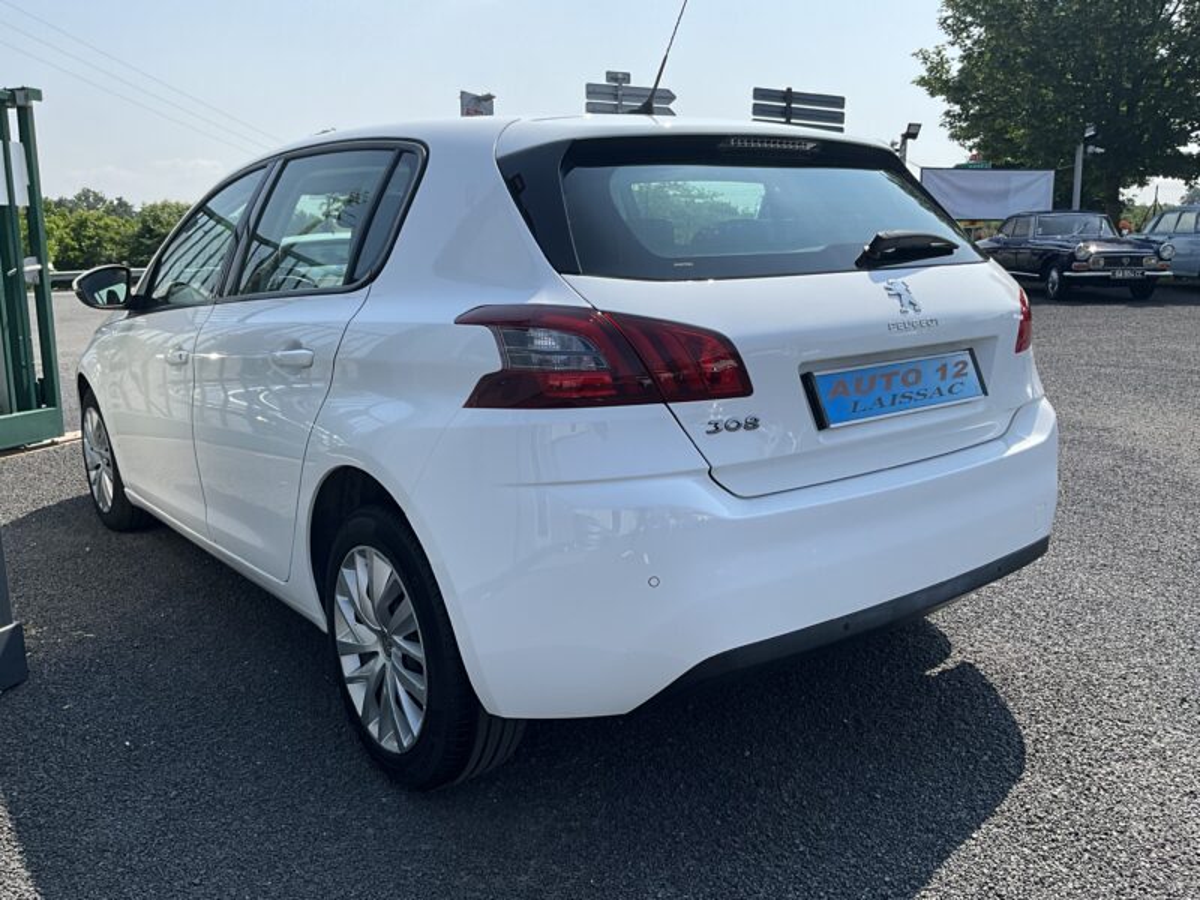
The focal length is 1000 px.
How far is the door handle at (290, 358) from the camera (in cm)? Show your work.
Opposite edges: (271, 358), (314, 358)
Physical span: about 9.3 cm
Apparent span = 314 - 271 = 43 px
Distance from the camera = focal length * physical span / apparent span = 1000 * 9.3 / 43 = 216.3 cm
